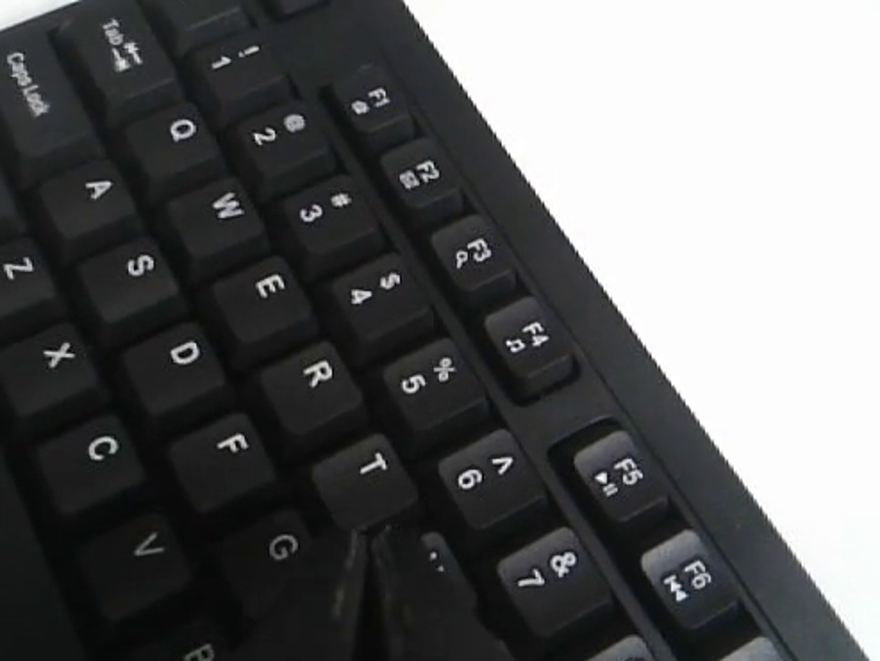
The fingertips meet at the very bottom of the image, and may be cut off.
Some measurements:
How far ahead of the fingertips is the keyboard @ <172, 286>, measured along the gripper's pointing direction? 5.2 centimetres.
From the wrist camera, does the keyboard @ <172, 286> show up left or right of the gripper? Left.
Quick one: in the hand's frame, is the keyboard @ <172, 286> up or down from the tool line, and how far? Up 3.7 centimetres.
